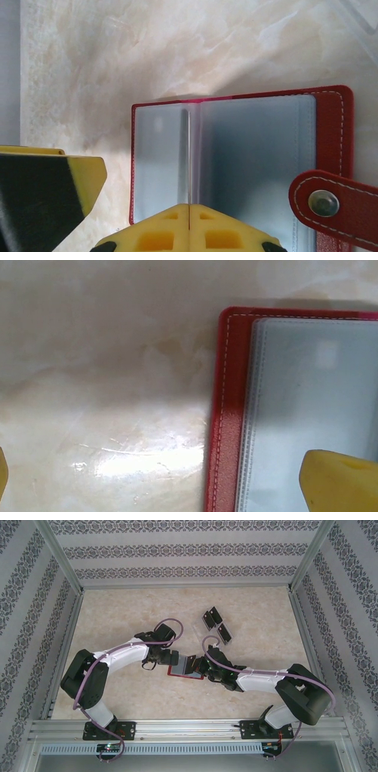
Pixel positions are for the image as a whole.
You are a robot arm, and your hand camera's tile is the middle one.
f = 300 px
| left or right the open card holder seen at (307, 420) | right |
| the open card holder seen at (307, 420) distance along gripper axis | 30 mm |
